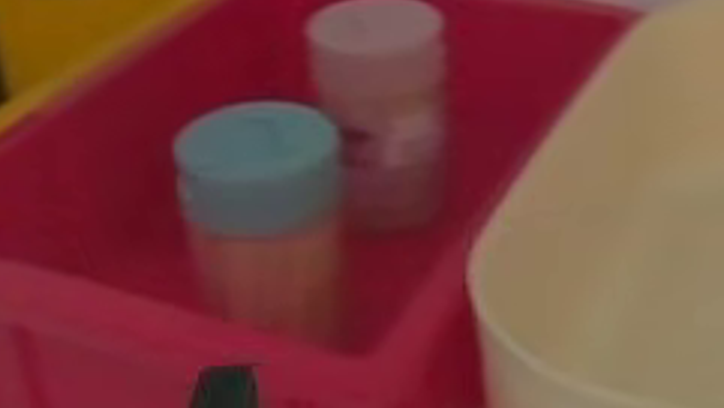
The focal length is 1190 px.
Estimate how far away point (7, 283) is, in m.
0.33
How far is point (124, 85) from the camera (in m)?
0.44
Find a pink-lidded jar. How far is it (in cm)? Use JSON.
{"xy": [374, 43], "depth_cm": 42.5}
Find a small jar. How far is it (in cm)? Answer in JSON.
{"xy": [259, 163], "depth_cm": 35.1}
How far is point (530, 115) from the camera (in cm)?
50.1
